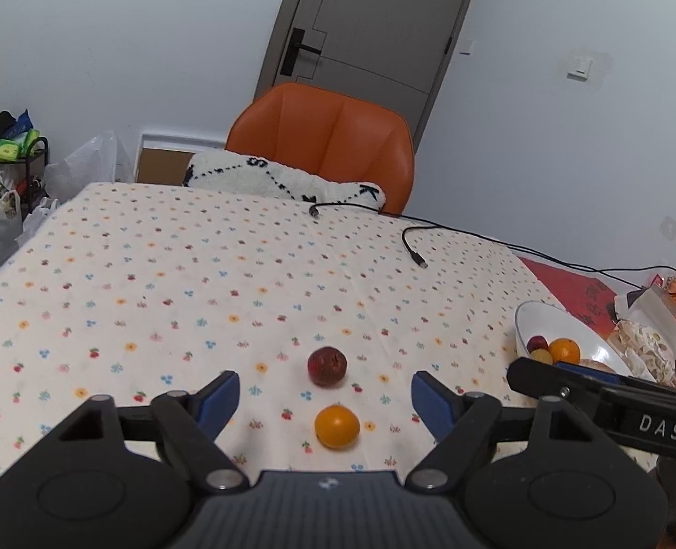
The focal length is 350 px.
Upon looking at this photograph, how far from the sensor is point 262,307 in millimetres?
271

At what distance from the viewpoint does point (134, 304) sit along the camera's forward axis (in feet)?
0.737

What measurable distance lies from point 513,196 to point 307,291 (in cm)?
113.9

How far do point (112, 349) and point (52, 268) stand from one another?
114 millimetres

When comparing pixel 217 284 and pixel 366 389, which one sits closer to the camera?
pixel 366 389

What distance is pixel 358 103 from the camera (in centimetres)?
87.4

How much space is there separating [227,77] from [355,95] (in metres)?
0.608

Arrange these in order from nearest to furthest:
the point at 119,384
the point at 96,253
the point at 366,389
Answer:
the point at 119,384 → the point at 366,389 → the point at 96,253

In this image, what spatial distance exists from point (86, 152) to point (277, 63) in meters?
0.908

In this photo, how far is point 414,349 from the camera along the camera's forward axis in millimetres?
283

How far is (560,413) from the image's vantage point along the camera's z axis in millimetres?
78

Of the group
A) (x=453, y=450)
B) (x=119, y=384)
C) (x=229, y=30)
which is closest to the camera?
(x=453, y=450)

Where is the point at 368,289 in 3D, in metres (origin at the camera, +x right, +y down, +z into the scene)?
(0.030, 0.015, 0.343)

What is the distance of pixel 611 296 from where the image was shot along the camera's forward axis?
703 millimetres

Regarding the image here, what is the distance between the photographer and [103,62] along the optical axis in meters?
1.073

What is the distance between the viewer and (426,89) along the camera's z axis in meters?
1.598

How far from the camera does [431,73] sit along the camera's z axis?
155.0 centimetres

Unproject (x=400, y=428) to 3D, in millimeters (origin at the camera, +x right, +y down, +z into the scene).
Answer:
(42, 100, 210)

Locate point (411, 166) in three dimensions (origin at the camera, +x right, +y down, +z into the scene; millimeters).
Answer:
(180, -265, 816)

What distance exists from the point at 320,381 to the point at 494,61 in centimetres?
159.8

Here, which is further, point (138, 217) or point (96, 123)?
point (96, 123)

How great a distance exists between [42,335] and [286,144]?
30.93 inches
